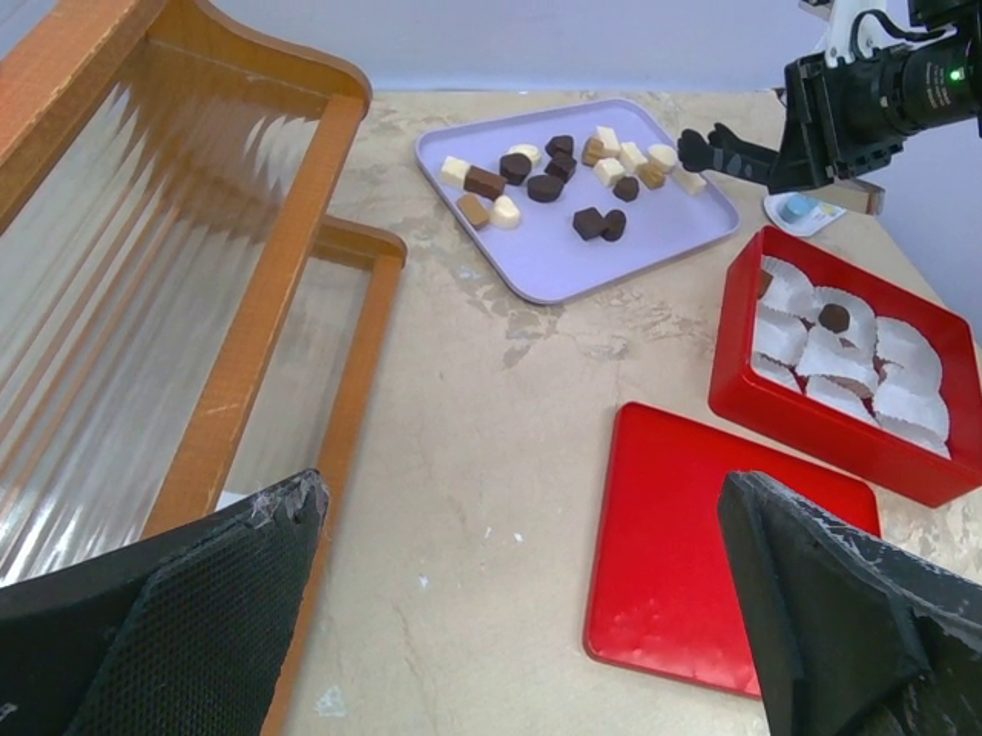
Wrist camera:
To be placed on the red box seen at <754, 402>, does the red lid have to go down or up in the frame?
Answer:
up
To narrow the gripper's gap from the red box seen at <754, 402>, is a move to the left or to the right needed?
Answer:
right
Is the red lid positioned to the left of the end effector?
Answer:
no
